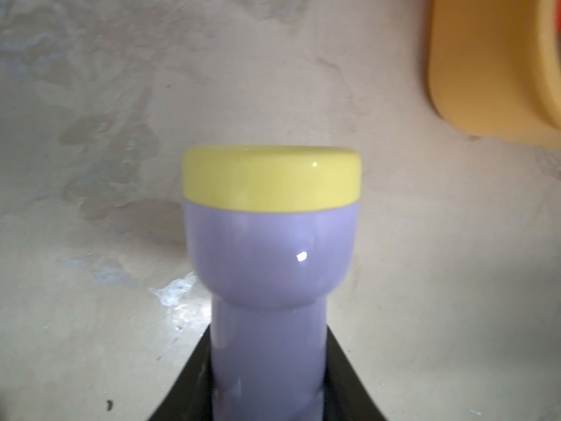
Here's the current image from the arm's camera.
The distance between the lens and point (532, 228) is 21 cm.
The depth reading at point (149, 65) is 12 cm.
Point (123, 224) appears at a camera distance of 13 cm.
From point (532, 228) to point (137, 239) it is 31 cm.
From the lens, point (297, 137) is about 15 cm away.
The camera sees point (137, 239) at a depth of 13 cm.
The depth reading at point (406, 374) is 19 cm.
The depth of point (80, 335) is 13 cm.
